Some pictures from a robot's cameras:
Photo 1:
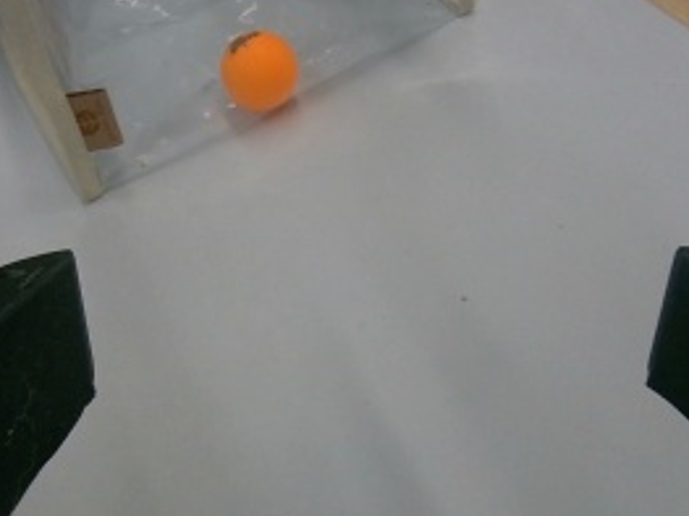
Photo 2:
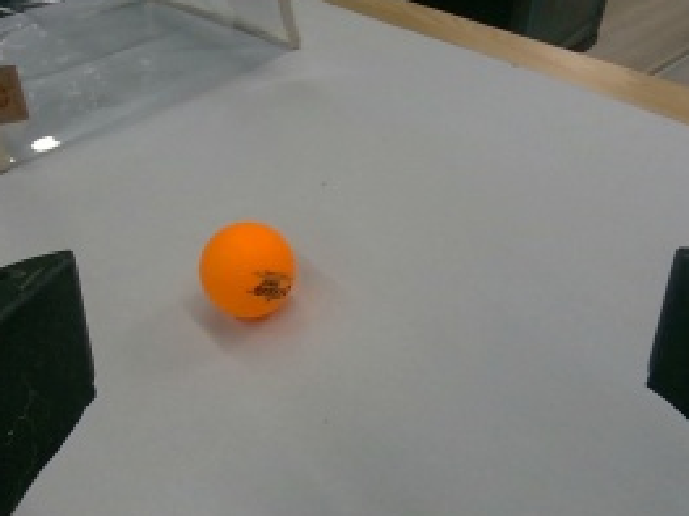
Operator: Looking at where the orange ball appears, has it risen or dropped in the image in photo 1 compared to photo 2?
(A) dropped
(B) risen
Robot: (B)
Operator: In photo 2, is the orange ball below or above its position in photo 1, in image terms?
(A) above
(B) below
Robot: (B)
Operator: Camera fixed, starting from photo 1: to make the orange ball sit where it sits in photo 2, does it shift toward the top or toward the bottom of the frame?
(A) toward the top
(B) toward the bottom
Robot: (B)
